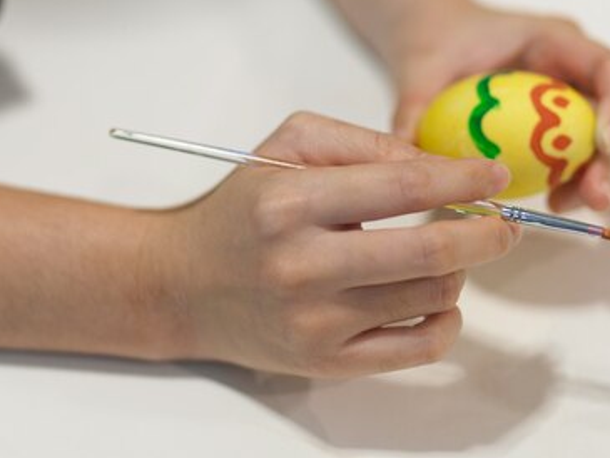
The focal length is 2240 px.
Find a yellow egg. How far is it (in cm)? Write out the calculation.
Pixel: (513, 127)
Edges: (425, 114), (594, 142)
Apparent size = √((594 - 425)² + (142 - 114)²) = 171 px
Physical size ≈ 5.7 cm
Depth = focal length · physical size / apparent size = 2240 · 5.7 / 171 = 74.7 cm
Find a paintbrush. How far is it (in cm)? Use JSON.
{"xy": [465, 209], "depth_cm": 70.0}
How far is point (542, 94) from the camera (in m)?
0.749
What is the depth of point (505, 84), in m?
0.754
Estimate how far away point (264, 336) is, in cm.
70.9
